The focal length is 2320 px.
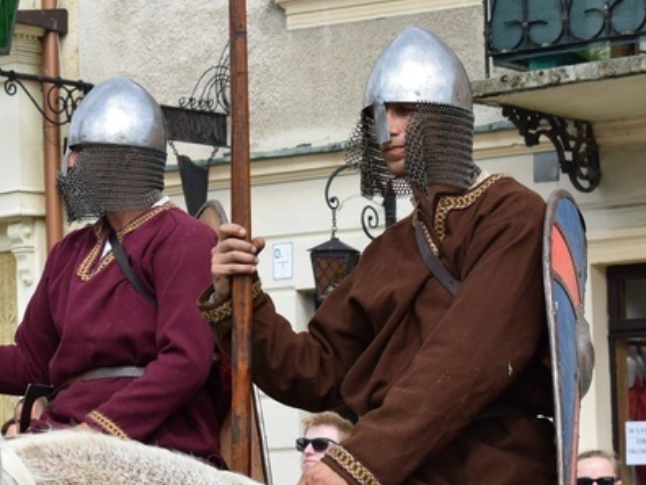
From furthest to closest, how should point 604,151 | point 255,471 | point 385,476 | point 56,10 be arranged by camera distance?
point 56,10, point 604,151, point 255,471, point 385,476

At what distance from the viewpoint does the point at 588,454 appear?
30.9 feet

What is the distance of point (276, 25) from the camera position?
554 inches

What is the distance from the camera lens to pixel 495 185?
5.20m

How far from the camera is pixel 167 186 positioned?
1439 cm

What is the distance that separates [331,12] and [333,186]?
1.04 m

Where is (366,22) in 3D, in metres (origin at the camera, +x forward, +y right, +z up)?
(13.65, 0.25, 1.30)

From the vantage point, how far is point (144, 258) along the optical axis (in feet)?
21.9

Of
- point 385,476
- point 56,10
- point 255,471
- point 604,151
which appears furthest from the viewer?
point 56,10

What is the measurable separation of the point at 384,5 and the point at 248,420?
8.31 meters

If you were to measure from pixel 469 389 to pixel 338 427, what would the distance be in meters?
4.39

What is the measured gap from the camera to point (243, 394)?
5396 millimetres

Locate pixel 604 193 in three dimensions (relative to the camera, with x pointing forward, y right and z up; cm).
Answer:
(1271, 154, 27)

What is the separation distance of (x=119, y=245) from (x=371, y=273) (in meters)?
1.58

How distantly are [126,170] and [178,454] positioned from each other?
7.71 feet

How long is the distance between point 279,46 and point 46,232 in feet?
7.02

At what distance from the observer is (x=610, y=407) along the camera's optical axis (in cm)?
1302

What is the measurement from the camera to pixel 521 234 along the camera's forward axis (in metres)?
5.03

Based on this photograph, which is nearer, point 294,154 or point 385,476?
point 385,476

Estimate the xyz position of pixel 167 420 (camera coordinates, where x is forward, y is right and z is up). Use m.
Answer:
(6.46, -0.43, -0.50)

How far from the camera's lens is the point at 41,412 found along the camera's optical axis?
22.6 ft

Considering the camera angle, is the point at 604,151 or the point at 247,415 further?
the point at 604,151

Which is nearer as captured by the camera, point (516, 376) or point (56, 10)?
point (516, 376)
